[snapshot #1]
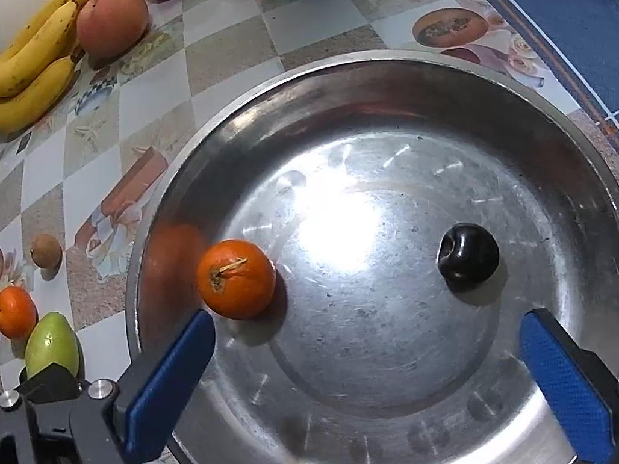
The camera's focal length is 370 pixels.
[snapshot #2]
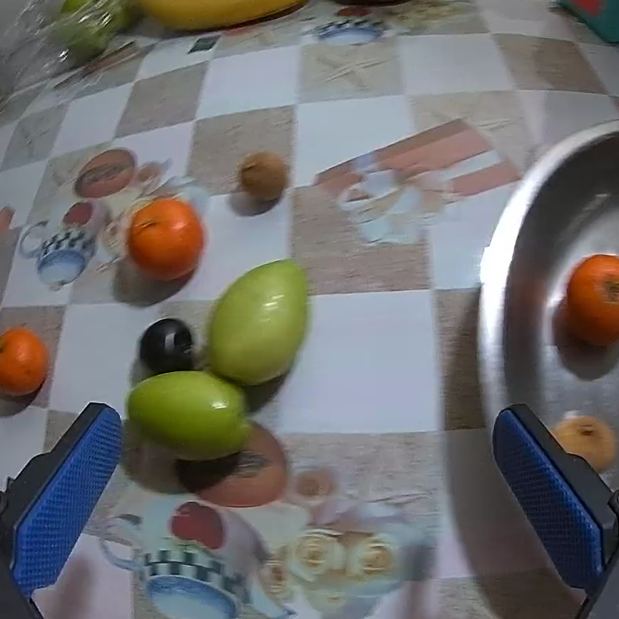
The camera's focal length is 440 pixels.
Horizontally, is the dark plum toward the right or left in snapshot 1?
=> Right
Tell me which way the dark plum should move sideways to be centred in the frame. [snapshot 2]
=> Right
